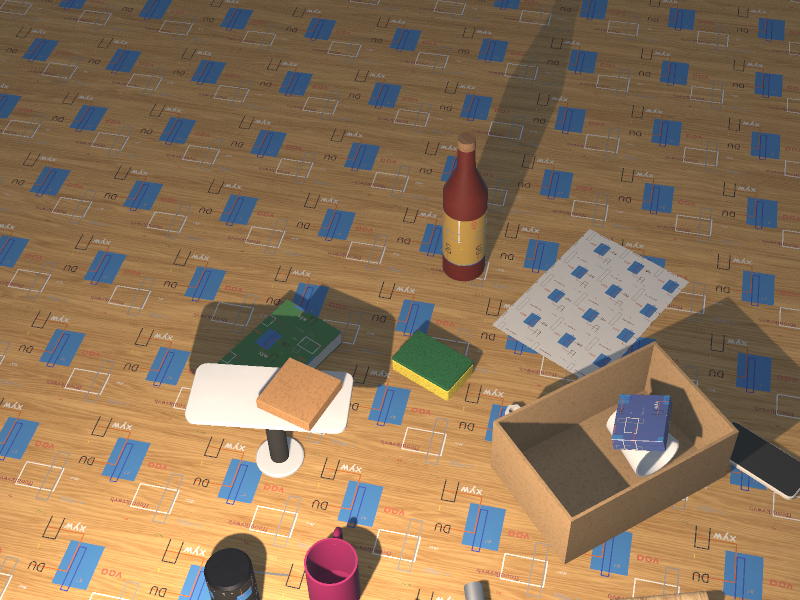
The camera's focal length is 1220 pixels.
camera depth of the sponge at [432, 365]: 2.00m.
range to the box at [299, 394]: 1.78m.
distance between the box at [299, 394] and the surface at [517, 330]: 0.47m.
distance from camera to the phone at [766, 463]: 1.89m.
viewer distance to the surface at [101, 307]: 2.14m.
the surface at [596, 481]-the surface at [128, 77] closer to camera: The surface at [596, 481].
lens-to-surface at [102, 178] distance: 2.36m.
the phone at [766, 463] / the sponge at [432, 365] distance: 0.55m.
